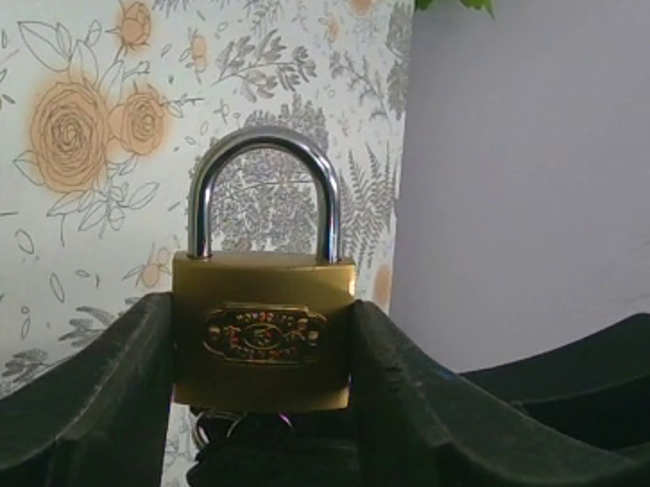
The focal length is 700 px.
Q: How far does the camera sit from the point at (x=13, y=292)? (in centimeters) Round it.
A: 24
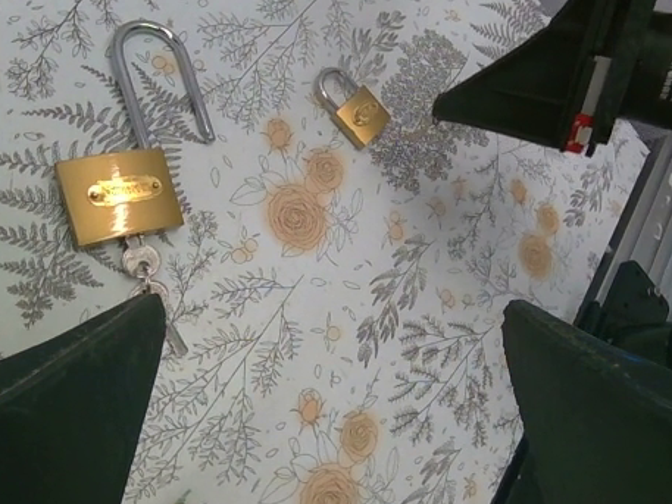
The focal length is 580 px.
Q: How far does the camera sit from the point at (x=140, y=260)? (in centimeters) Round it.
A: 31
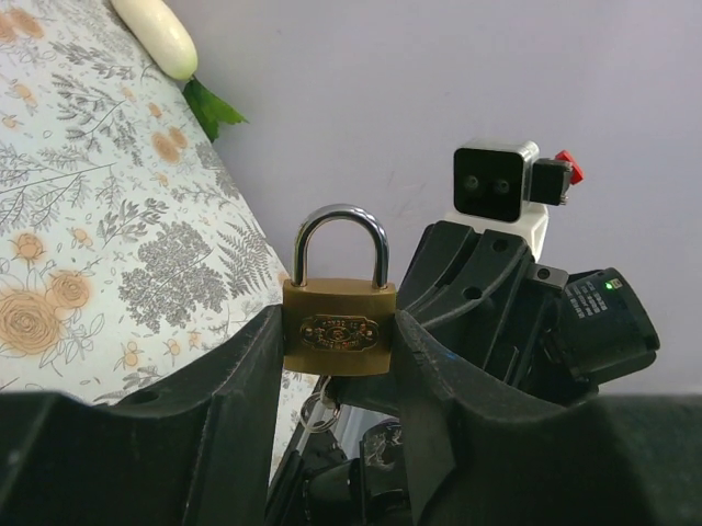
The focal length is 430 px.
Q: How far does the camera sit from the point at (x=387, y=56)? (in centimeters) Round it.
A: 56
